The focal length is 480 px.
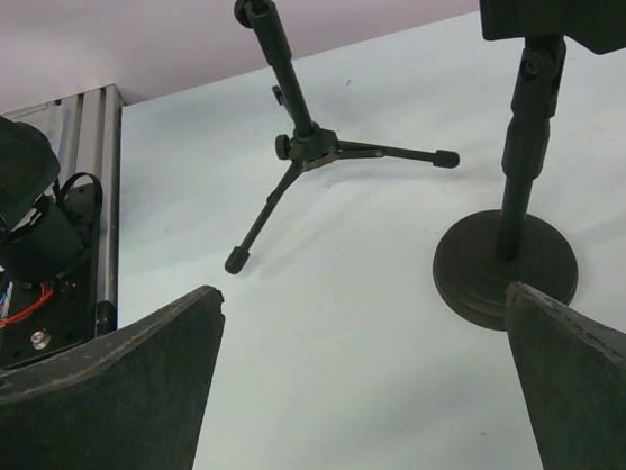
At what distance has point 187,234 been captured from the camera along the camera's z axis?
1.535 feet

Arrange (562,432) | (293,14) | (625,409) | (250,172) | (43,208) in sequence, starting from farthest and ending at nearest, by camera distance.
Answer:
1. (293,14)
2. (250,172)
3. (43,208)
4. (562,432)
5. (625,409)

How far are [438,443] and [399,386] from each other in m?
0.046

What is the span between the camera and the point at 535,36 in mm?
223

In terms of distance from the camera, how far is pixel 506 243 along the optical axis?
0.342 meters

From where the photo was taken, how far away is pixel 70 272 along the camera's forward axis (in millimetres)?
439

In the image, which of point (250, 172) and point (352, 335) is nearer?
point (352, 335)

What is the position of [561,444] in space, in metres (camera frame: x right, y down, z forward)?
(0.056, 0.047, 0.103)

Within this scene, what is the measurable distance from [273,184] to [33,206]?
203 mm

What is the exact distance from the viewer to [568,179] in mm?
420

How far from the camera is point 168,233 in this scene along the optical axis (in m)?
0.475

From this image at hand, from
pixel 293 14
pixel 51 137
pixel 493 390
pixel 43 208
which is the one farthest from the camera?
pixel 293 14

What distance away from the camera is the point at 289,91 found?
35.9 centimetres

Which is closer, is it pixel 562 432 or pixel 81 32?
pixel 562 432

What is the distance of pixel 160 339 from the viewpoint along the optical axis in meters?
0.107

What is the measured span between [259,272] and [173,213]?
0.417ft

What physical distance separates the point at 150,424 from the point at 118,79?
66.3 cm

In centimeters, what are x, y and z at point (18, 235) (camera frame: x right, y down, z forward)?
(-22.6, 0.1, 39.9)

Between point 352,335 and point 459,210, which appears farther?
point 459,210

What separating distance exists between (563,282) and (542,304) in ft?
0.847

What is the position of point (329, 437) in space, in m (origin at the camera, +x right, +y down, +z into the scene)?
(0.012, 0.134, 0.317)

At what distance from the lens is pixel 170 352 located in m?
0.112
